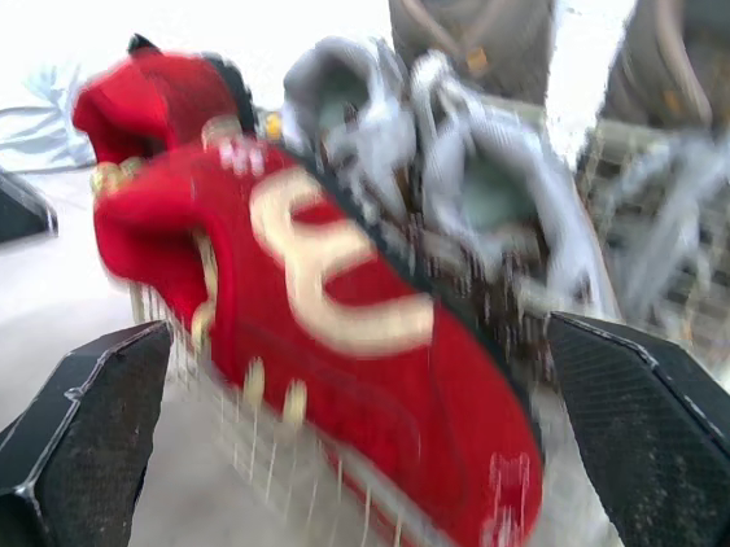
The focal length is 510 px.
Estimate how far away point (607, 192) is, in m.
0.189
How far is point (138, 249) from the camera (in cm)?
15.1
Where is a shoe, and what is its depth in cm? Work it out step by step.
Location: (310, 315)
Endpoints: (277, 410), (409, 269)
Size in the image = √((409 - 277)² + (410 - 269)²) = 193 px
Physical size ≈ 5.5 cm
Distance from the camera = focal length · physical size / size in the image = 510 · 5.5 / 193 = 14.5 cm
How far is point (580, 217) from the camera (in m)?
0.159
